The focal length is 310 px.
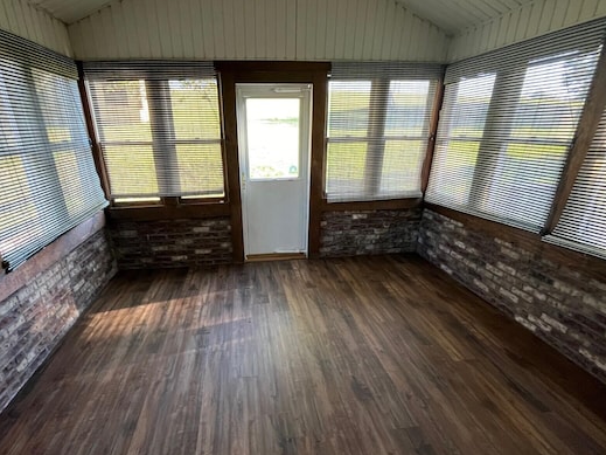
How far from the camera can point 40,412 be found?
5.35 feet

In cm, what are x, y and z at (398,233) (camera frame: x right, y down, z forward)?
(118, 9, 403)

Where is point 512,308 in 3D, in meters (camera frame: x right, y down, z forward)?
(1.75, 0.69, 2.75)

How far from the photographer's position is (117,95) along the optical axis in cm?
291

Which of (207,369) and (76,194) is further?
(76,194)

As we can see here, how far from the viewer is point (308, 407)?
1763mm

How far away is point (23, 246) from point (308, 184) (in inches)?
105

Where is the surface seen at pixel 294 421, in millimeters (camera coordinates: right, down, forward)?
(-53, 1079, 1672)

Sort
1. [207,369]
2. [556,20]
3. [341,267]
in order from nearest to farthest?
[207,369] < [556,20] < [341,267]

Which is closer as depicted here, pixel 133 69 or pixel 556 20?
pixel 556 20

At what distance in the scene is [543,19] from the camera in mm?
2471

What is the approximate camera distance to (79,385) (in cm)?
183

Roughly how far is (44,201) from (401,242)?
369 cm

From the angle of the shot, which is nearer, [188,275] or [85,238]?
[85,238]

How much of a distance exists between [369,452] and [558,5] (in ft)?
10.2

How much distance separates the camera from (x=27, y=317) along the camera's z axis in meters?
1.91

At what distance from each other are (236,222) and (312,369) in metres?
1.98

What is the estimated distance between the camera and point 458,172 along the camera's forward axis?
3.35 meters

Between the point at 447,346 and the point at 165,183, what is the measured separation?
9.80 feet

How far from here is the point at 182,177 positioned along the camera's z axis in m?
3.23

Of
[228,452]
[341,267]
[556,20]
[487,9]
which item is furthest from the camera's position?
[341,267]

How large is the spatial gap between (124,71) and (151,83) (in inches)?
9.7

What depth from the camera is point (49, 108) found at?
233 centimetres
